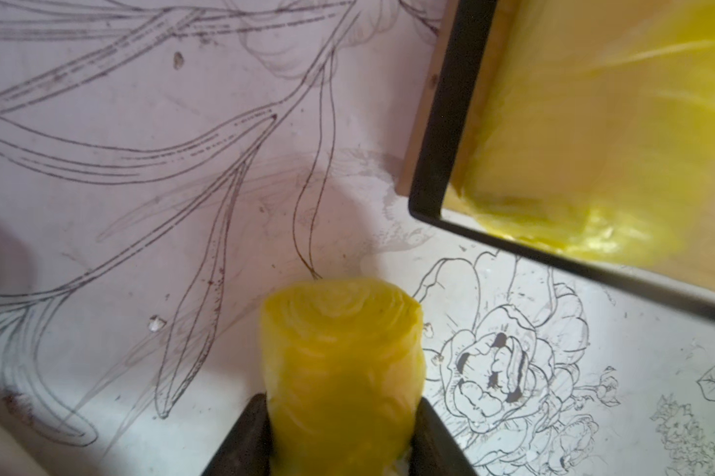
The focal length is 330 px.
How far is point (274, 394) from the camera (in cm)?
7.6
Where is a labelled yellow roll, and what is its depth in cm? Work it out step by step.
Pixel: (361, 438)
Edges: (267, 407), (418, 401)
Apparent size = √((418 − 267)² + (407 − 401)²) = 151 px
Real size ≈ 3.5 cm
Depth = focal length × real size / apparent size = 330 × 3.5 / 151 = 7.6 cm
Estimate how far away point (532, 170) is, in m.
0.069
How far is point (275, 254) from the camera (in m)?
0.105
